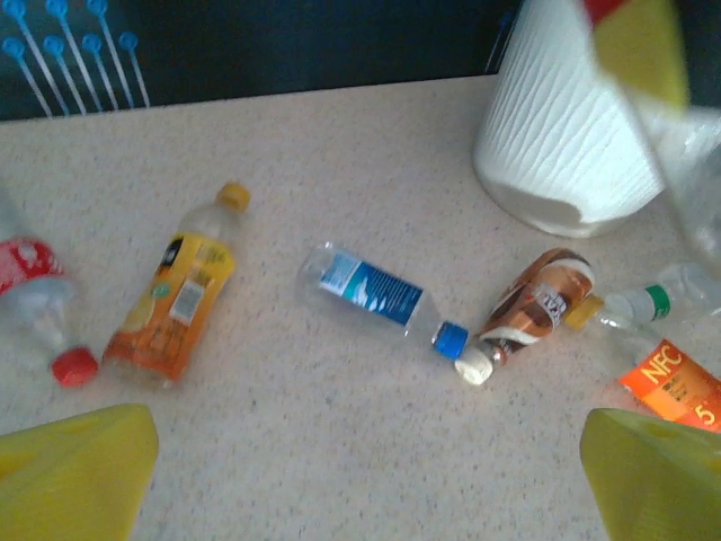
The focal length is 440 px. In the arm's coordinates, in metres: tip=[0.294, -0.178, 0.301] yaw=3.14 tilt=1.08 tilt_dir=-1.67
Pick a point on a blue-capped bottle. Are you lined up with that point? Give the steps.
Blue-capped bottle: at (354, 290)
Going straight down, the gripper lands at: (303, 528)
Error right in the picture ≈ 0.027 m
Error up in the picture ≈ 0.180 m
Picture right, in the arm's axes = (cos(yaw), sin(yaw)) = (cos(3.14), sin(3.14)) = (-1.000, 0.002)
Picture up, in the arm's axes = (-sin(yaw), cos(yaw)) = (-0.002, -1.000)
Move = error right × picture right + error up × picture up = 0.027 × (-1.000, 0.002) + 0.180 × (-0.002, -1.000) = (-0.027, -0.180) m
Goal = tip + move = (0.294, -0.178) + (-0.027, -0.180) = (0.267, -0.358) m
Distance to move = √((-0.027)² + (-0.180)²) = 0.182 m
Lined up (within 0.02 m)? 0.182 ≥ 0.02, so no
